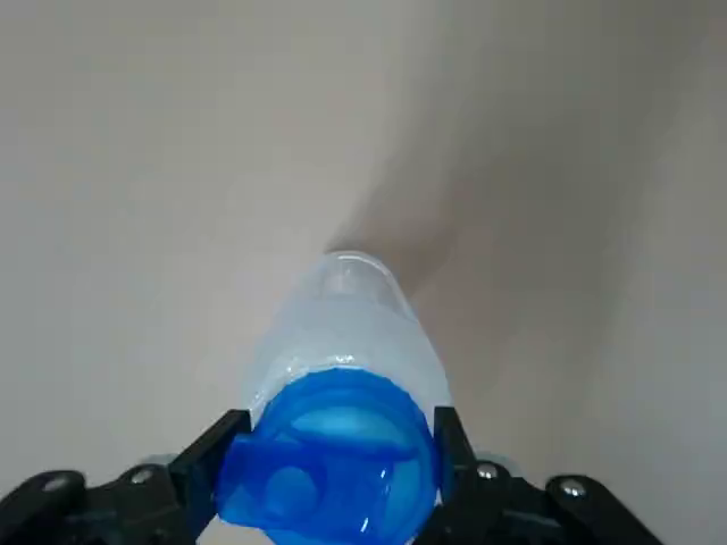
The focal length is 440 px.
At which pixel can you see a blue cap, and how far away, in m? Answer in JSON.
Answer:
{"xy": [329, 466], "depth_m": 0.129}

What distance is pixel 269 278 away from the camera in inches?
13.47

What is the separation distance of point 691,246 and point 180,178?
397 millimetres

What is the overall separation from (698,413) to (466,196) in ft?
0.881

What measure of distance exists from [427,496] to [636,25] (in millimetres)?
353

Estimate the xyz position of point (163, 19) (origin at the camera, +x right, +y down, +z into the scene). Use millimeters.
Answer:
(-145, -186, 313)

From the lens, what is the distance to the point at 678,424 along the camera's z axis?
1.196 feet

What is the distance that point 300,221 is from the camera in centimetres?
33.5

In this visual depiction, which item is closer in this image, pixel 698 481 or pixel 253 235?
pixel 253 235

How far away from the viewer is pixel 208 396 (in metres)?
0.358

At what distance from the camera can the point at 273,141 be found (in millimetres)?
326

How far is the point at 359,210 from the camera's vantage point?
334 mm

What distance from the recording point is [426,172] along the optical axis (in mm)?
328

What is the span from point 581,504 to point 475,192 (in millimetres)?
267

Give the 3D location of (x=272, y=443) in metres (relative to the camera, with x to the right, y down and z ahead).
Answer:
(-0.027, 0.048, 0.129)

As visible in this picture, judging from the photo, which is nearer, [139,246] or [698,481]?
[139,246]

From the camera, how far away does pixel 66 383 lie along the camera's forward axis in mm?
356

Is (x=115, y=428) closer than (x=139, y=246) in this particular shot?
No
